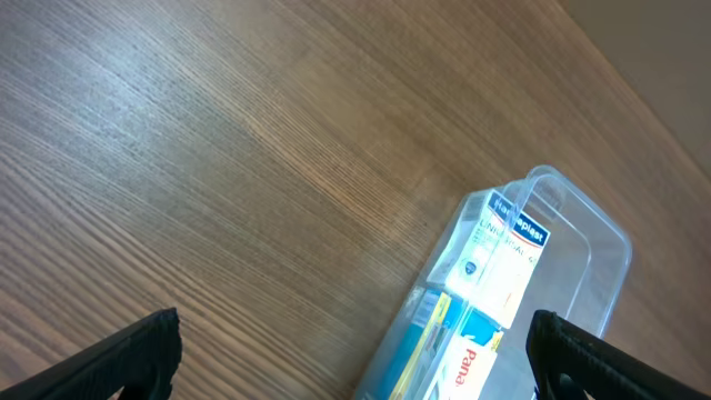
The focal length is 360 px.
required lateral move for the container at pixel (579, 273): right
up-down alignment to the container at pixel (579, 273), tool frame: down by 15.0 cm
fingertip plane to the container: 21.8 cm
